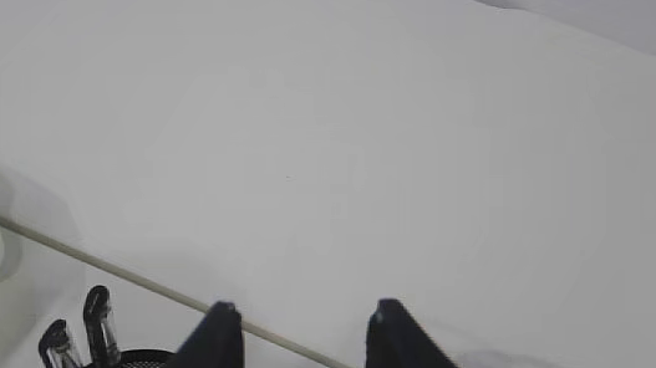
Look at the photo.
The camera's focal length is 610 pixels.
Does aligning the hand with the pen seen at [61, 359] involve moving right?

no

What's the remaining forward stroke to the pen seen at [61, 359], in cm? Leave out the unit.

10.6

